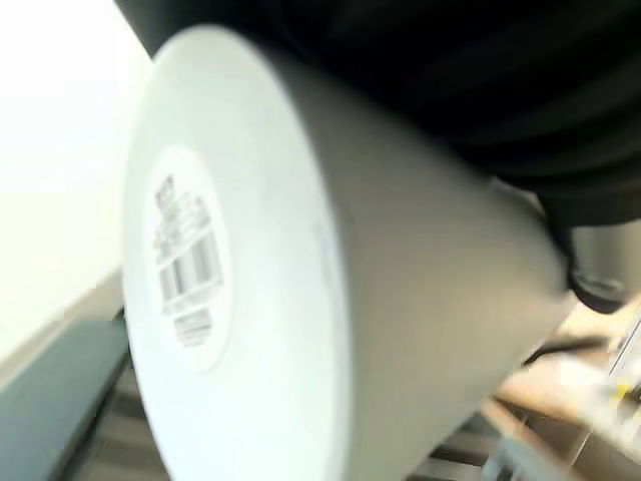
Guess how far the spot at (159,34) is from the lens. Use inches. Somewhere near 2.6 inches.
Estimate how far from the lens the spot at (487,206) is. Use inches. About 2.7 inches from the camera.
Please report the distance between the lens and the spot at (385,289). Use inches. Approximately 1.9 inches.
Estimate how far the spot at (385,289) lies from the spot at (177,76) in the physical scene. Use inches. roughly 2.3 inches
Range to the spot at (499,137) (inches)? Estimated at 2.3 inches.
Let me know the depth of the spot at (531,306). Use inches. The depth is 3.2 inches.
